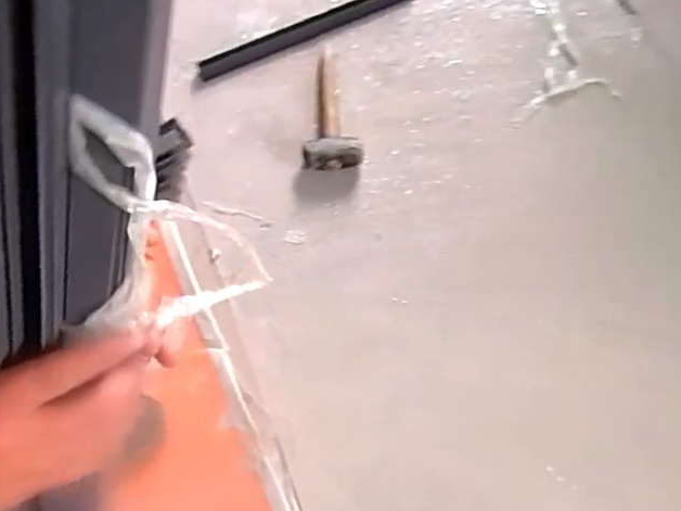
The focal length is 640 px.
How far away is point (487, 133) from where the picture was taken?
109.3 cm

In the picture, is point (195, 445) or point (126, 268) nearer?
point (126, 268)

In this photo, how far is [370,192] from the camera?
107.3cm

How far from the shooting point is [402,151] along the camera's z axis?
1106 millimetres

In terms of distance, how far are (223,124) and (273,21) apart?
29.3 centimetres

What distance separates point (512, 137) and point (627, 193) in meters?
0.216

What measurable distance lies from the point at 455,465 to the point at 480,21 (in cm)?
79.8

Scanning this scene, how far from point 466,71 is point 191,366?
69.5 centimetres

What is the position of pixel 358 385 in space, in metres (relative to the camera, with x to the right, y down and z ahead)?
(0.027, 0.196, 0.971)

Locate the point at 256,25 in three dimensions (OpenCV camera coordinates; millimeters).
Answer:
(-169, -464, 1303)

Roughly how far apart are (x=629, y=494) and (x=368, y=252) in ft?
1.677

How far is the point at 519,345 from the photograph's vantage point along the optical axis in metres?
0.950

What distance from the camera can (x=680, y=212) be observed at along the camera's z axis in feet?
3.104

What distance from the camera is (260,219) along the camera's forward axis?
1.072 m

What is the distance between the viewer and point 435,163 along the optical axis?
1.087 meters

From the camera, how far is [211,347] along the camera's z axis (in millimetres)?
980

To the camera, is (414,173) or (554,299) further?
(414,173)

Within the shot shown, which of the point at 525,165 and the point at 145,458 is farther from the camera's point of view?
the point at 525,165

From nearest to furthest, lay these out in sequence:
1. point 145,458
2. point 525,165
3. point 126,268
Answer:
point 126,268
point 145,458
point 525,165

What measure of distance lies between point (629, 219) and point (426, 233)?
311 millimetres

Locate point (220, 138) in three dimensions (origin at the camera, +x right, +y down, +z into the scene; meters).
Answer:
(-0.207, -0.203, 1.127)

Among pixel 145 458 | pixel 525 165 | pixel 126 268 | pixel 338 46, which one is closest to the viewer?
pixel 126 268

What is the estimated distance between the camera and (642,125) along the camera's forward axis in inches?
41.09
